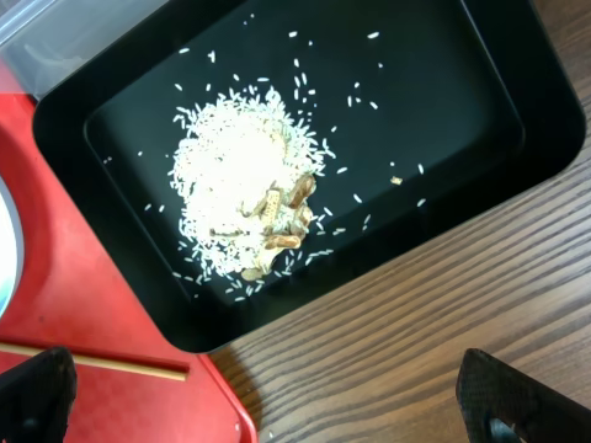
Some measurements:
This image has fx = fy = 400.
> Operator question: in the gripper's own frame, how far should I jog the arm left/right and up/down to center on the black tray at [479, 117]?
right: 0.130 m, up: 0.028 m
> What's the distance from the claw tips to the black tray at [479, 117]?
0.221 m
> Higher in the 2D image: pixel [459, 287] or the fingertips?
pixel [459, 287]
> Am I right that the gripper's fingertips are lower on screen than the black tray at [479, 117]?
yes
